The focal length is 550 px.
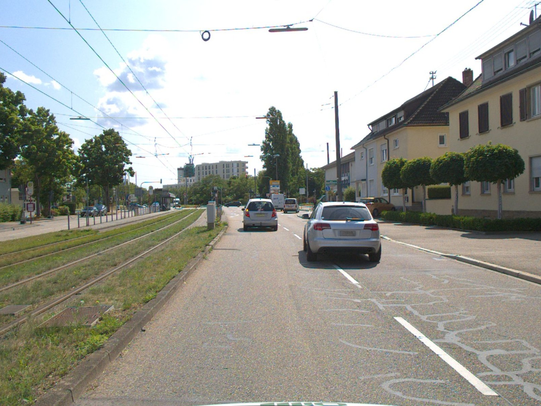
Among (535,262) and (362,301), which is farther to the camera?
(535,262)

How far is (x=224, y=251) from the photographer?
16252mm

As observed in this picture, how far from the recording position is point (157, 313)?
719 cm

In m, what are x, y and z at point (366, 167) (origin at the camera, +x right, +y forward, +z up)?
(9.65, 54.63, 3.33)

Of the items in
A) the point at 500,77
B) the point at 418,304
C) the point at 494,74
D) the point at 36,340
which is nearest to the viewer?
the point at 36,340

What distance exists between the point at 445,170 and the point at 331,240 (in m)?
16.4

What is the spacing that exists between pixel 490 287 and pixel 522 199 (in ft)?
58.3

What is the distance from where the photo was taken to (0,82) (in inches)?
1700

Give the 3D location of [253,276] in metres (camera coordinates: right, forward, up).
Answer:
(-0.33, 11.02, -1.42)

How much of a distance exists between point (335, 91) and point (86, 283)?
135 ft

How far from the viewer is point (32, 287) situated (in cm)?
1054

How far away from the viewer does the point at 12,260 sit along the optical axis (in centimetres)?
1594

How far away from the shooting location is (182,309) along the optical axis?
25.5 ft

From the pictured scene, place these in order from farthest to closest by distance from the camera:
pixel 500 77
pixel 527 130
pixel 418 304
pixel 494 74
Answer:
1. pixel 494 74
2. pixel 500 77
3. pixel 527 130
4. pixel 418 304

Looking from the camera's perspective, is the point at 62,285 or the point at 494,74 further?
the point at 494,74

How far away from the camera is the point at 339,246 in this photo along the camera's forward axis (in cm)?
1255

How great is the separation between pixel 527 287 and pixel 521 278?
1.11 meters

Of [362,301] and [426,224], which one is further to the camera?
[426,224]

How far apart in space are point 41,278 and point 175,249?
18.9 feet

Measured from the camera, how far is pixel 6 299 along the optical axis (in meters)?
9.02

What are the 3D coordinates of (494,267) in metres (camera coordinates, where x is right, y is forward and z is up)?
(5.10, 12.43, -1.40)

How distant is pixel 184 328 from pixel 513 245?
12.8 meters

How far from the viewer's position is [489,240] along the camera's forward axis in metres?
18.1
